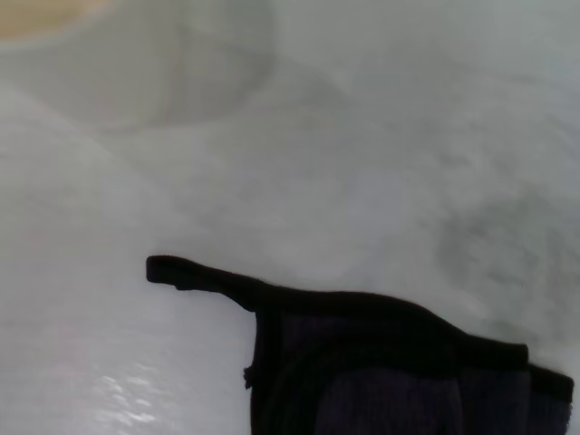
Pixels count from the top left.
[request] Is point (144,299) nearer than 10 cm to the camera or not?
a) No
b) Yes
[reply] a
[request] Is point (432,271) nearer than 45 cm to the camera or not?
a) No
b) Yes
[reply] b
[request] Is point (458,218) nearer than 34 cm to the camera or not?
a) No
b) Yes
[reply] b
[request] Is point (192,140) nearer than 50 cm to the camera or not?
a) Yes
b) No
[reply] a
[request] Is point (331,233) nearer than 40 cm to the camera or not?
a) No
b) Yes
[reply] b
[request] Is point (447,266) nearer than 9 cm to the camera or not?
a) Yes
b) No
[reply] b
